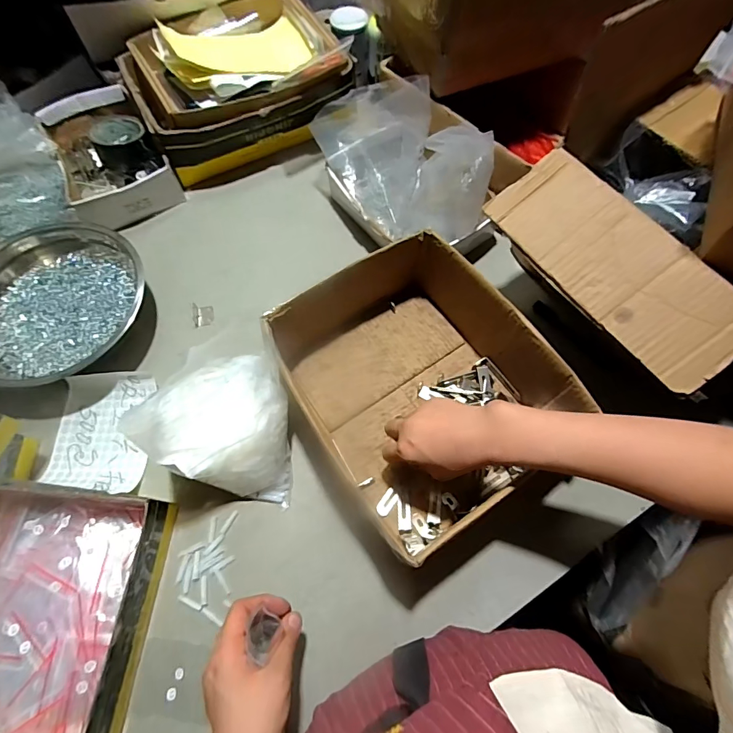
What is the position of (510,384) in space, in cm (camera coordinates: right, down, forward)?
(19.2, 2.3, 54.6)

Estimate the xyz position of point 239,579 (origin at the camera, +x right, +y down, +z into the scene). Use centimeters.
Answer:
(-14.5, 24.3, 47.1)

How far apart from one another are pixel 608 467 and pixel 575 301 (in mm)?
188

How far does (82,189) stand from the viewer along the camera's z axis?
2.280 feet

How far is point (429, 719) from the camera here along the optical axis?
0.818ft

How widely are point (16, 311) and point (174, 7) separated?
542 mm

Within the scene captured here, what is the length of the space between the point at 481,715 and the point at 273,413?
323mm

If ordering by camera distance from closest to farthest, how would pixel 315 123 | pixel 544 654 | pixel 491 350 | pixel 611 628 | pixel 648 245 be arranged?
1. pixel 544 654
2. pixel 648 245
3. pixel 491 350
4. pixel 315 123
5. pixel 611 628

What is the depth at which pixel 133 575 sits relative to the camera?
415 mm

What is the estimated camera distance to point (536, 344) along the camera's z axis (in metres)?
0.464

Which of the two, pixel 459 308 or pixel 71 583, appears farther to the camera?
pixel 459 308

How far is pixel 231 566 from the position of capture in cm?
47.6

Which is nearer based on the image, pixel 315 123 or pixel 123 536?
pixel 123 536

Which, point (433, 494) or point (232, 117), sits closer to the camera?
point (433, 494)

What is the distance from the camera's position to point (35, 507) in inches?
18.59

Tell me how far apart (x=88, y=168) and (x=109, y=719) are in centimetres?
78.1

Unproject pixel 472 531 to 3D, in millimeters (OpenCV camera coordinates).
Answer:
(127, 198, 494)

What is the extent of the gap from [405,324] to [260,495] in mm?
299

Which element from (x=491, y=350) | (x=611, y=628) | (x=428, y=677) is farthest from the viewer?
(x=611, y=628)

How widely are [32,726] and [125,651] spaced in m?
0.103

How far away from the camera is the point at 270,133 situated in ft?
2.252

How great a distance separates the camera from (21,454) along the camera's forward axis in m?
0.516

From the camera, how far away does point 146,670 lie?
0.436 meters
